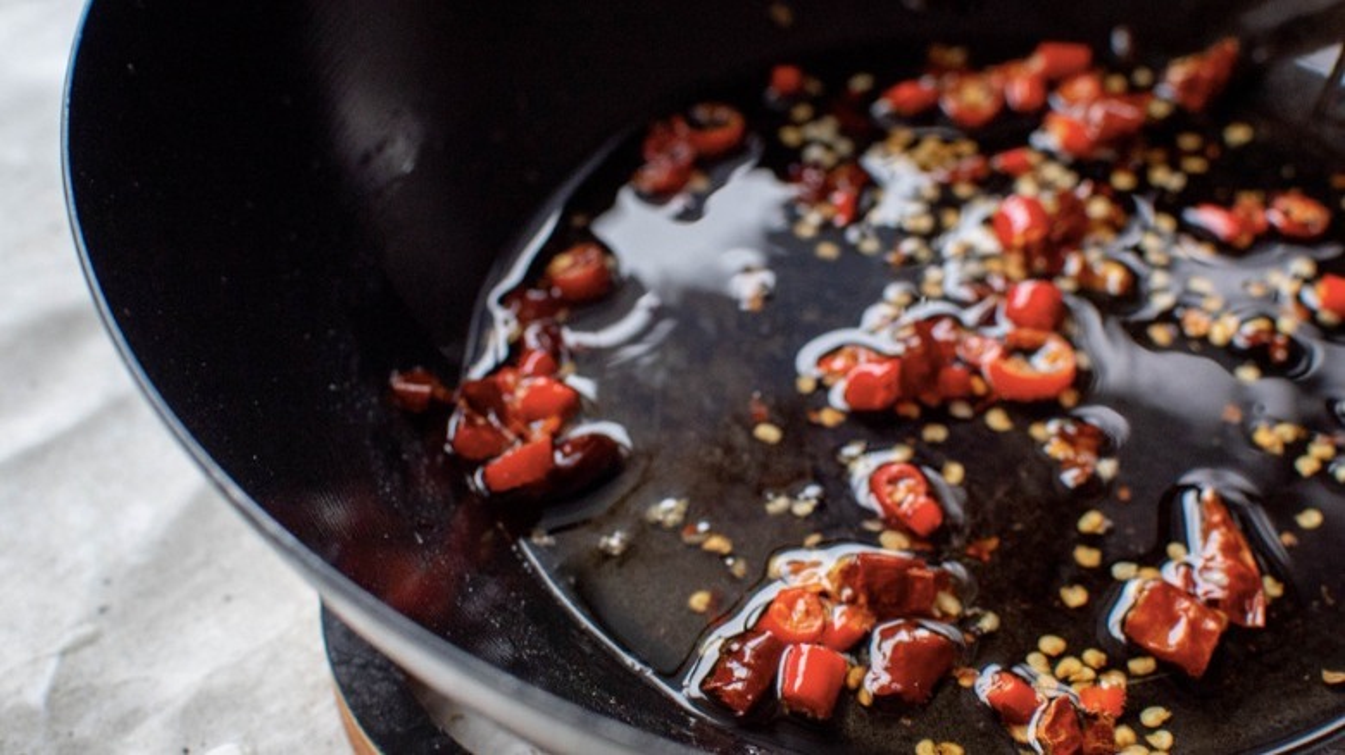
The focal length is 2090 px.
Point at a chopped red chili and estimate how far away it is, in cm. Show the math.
Location: (1225, 564)
Opposite edges: (1201, 492), (1247, 626)
Apparent span = √((1247 - 1201)² + (626 - 492)²) = 142 px
Physical span ≈ 1.9 cm
Depth = focal length × physical span / apparent span = 2090 × 1.9 / 142 = 28.0 cm
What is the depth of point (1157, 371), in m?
0.305
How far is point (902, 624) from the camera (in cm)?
27.3
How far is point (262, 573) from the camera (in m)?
0.306
